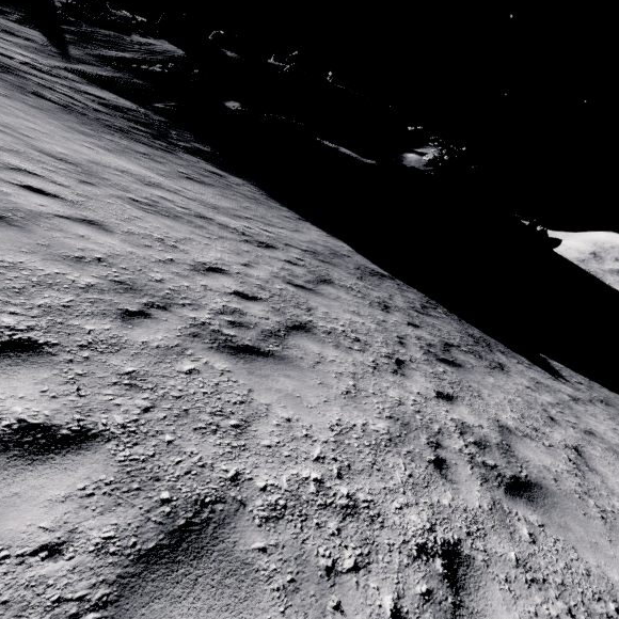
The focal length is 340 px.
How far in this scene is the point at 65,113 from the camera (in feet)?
45.5

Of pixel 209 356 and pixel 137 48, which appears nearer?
pixel 209 356

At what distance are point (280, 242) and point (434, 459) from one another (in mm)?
9131

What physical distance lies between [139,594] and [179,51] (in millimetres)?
42298

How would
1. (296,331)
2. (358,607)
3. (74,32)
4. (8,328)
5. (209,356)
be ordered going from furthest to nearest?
1. (74,32)
2. (296,331)
3. (209,356)
4. (8,328)
5. (358,607)

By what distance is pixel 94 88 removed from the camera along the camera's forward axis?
20451 millimetres

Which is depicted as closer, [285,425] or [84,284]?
[285,425]

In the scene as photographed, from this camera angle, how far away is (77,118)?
550 inches

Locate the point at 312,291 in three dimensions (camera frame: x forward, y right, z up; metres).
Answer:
(8.57, 0.08, 0.44)

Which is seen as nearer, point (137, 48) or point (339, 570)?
point (339, 570)

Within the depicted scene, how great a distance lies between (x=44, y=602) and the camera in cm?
163

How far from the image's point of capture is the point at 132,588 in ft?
5.95

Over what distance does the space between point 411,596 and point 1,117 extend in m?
13.7

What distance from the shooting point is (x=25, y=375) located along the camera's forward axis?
2.73 metres

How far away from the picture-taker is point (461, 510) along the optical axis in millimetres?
3548

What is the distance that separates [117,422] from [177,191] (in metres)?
10.7

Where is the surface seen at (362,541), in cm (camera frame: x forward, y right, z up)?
(268, 42, -184)

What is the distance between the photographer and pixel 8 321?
316 centimetres

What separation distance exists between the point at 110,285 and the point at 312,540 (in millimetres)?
3833

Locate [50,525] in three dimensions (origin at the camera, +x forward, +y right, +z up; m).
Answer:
(1.91, -1.41, -1.18)

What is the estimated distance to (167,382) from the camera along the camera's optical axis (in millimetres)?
3354

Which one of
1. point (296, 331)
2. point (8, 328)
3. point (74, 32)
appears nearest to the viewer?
point (8, 328)

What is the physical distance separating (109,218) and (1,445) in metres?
5.56
